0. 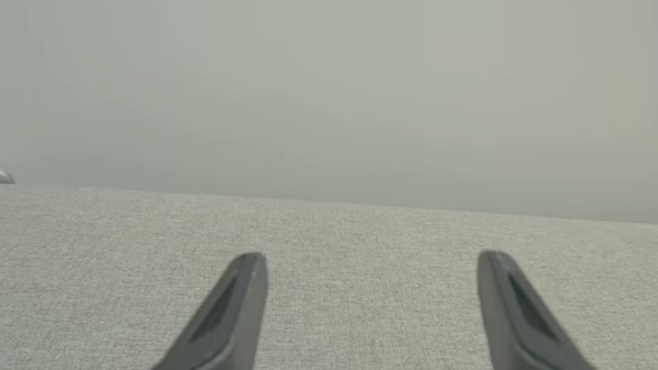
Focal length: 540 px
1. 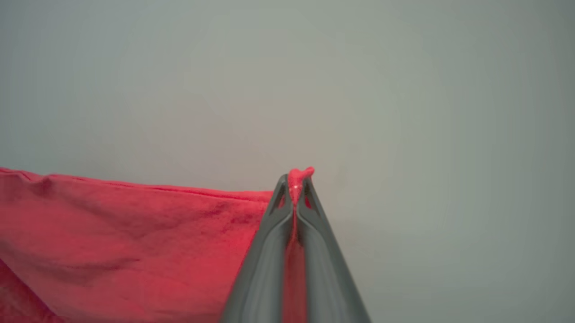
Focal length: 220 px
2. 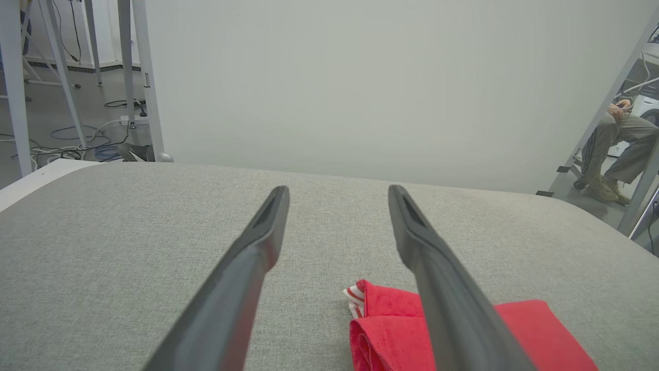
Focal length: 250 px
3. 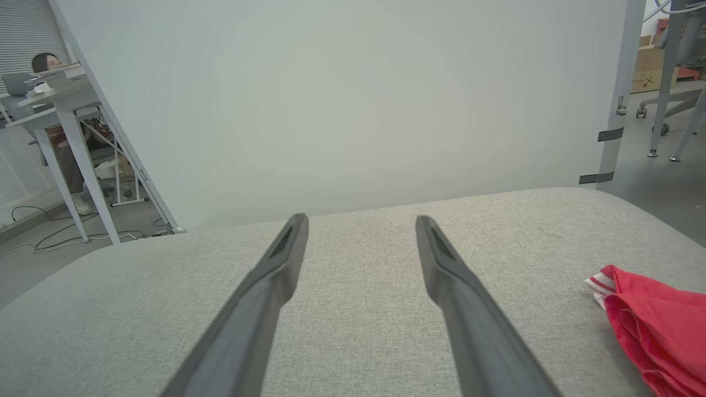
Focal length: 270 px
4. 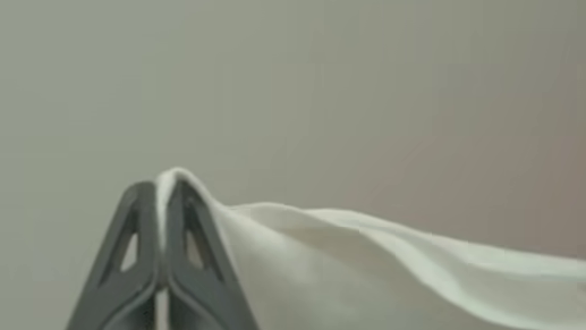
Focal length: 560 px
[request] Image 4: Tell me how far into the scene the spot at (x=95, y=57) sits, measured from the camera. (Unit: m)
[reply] About 0.319 m.
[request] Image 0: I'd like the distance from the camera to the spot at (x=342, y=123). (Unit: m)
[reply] Maybe 0.681 m.
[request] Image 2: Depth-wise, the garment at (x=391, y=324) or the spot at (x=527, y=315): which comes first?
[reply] The garment at (x=391, y=324) is in front.
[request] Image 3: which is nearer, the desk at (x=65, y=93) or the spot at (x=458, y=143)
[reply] It looks like the spot at (x=458, y=143) is nearer.
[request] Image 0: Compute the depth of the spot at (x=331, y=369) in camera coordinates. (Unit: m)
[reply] 0.274 m.
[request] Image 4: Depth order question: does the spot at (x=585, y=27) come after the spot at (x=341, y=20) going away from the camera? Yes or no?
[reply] yes
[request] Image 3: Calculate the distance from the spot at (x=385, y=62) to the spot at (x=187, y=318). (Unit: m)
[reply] ~0.549 m
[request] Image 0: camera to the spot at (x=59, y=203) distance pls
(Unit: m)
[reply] It's about 0.427 m away.
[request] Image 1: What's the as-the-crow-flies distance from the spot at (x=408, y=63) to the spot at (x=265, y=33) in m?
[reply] Somewhere around 0.124 m.
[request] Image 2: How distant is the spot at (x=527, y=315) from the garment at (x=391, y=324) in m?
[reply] ~0.154 m
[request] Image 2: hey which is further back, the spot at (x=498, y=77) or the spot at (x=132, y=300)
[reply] The spot at (x=498, y=77), by depth.
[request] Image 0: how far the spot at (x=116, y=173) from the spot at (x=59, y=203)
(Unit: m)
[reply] It comes to 0.305 m.
